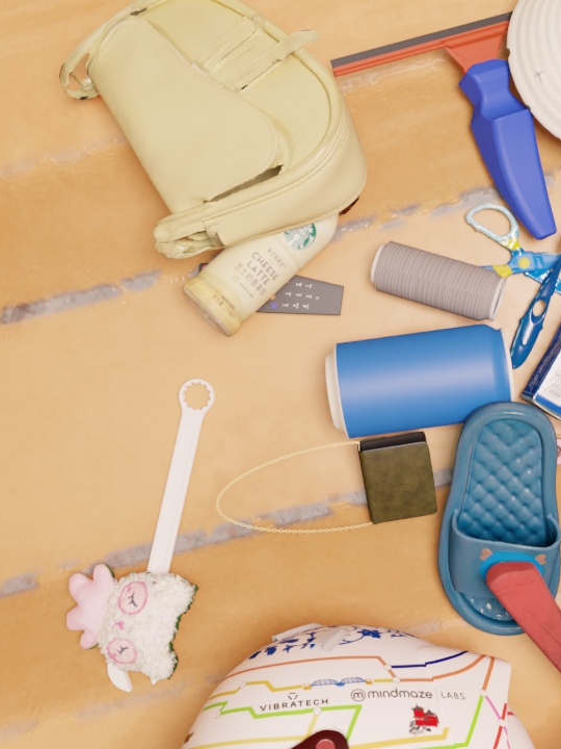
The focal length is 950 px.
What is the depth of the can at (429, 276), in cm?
79.0
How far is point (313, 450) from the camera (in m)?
0.779
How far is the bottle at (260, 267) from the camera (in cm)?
78.4
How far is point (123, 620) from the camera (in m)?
0.773
